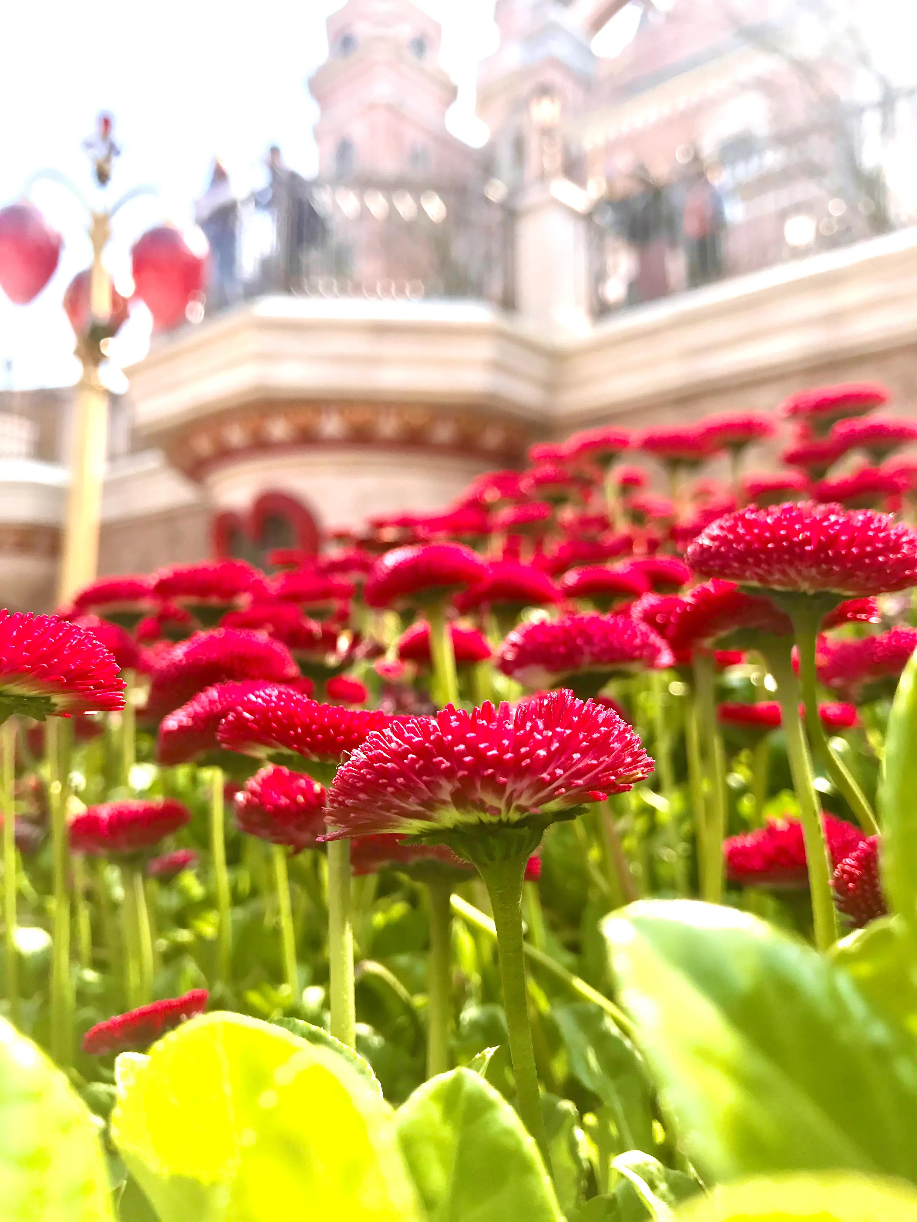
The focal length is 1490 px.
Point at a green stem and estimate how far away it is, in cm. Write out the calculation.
Position in the image: (59, 893)
Edges: (59, 717), (61, 1064)
Apparent span = √((61 - 59)² + (1064 - 717)²) = 347 px
Real span ≈ 6.6 cm
Depth = focal length · real span / apparent span = 1490 · 6.6 / 347 = 28.3 cm
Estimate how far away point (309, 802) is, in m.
0.249
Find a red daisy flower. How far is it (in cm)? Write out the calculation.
Position in the image: (484, 769)
Edges: (328, 796), (638, 742)
Apparent span = √((638 - 328)² + (796 - 742)²) = 315 px
Real span ≈ 4.5 cm
Depth = focal length · real span / apparent span = 1490 · 4.5 / 315 = 21.3 cm
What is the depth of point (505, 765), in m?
0.213
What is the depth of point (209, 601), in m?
0.326
